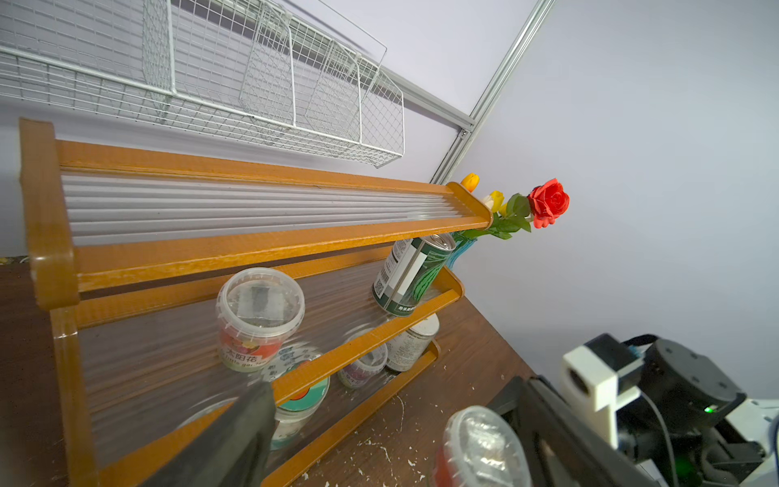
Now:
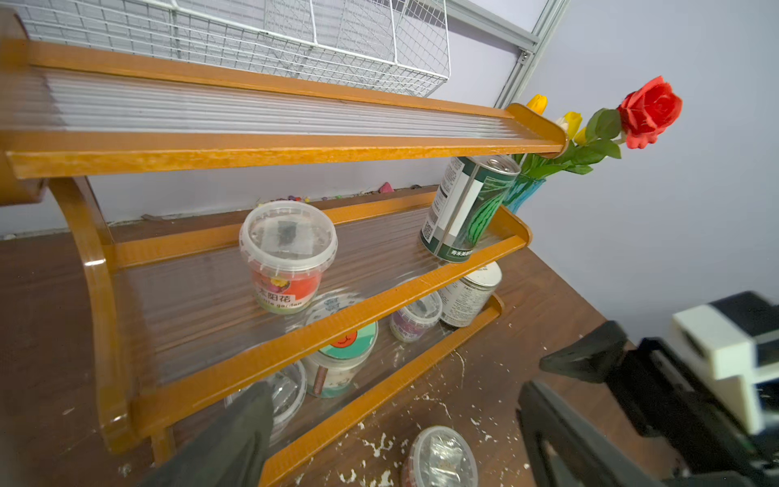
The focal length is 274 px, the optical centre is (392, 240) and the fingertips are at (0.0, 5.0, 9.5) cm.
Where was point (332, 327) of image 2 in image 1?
[292, 383]
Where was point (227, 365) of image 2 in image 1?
[191, 425]
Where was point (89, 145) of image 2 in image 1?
[134, 259]
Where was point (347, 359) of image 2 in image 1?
[300, 411]
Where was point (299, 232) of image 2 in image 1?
[271, 298]
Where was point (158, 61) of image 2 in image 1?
[165, 155]
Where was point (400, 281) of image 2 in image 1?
[353, 335]
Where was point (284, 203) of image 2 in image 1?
[258, 270]
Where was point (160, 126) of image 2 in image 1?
[176, 228]
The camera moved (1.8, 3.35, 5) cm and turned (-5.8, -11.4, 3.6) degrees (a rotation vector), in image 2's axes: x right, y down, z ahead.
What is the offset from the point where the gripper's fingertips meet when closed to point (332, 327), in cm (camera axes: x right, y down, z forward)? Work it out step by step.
In image 1: (292, 383)
Lens distortion: small
With the camera's turn undone = (292, 383) rotated by (5.8, 11.4, -3.6) degrees = (361, 348)
Shift in x = 361 - 332 = 29 px
Pixels from centre = 361 - 392 = -31 px
Depth = (focal length · move right - pixels from centre · move ahead) / shift = (274 · 1.8 - (-31) · 5) / 29 = (493.2 - (-155)) / 29 = 648.2 / 29 = 22.4 cm
Right of the camera ≈ -4.9 cm
Down from the camera ≈ 6.7 cm
Offset = (right, down, depth) - fingertips = (-4.9, 6.7, 22.4) - (0.0, 5.0, 9.5) = (-4.9, 1.7, 12.9) cm
Between the fingers? no
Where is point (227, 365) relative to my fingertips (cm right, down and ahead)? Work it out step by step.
In image 1: (191, 425)
Lens distortion: small
With the camera's turn undone = (191, 425) rotated by (5.8, 11.4, -3.6) degrees = (282, 379)
Shift in x = 282 - 227 = 55 px
Pixels from centre = 282 - 392 = -110 px
Depth = (focal length · move right - pixels from centre · move ahead) / shift = (274 · 1.8 - (-110) · 5) / 55 = (493.2 - (-550)) / 55 = 1043.2 / 55 = 19.0 cm
Right of the camera ≈ -11.6 cm
Down from the camera ≈ 8.1 cm
Offset = (right, down, depth) - fingertips = (-11.6, 8.1, 19.0) - (0.0, 5.0, 9.5) = (-11.6, 3.1, 9.5) cm
Between the fingers? no
